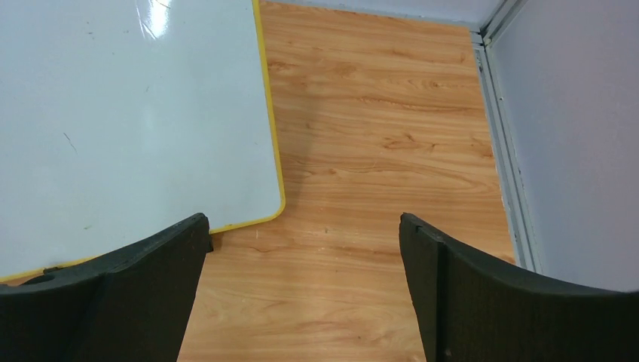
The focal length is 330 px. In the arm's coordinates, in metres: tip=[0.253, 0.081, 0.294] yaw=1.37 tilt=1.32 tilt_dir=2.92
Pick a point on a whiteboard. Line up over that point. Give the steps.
Whiteboard: pixel (139, 145)
Going straight down, the gripper lands at: (289, 293)
Gap right in the picture ≈ -0.155 m
Gap up in the picture ≈ 0.119 m
Picture right, in the arm's axes = (cos(yaw), sin(yaw)) = (cos(1.37), sin(1.37)) = (0.199, 0.980)
Picture up, in the arm's axes = (-sin(yaw), cos(yaw)) = (-0.980, 0.199)
Move = gap right × picture right + gap up × picture up = -0.155 × (0.199, 0.980) + 0.119 × (-0.980, 0.199) = (-0.147, -0.128) m
Target = tip + move = (0.253, 0.081) + (-0.147, -0.128) = (0.106, -0.047) m
Distance to move = √((-0.147)² + (-0.128)²) = 0.195 m
Lined up before the move (within 0.02 m)? 0.195 ≥ 0.02, so no
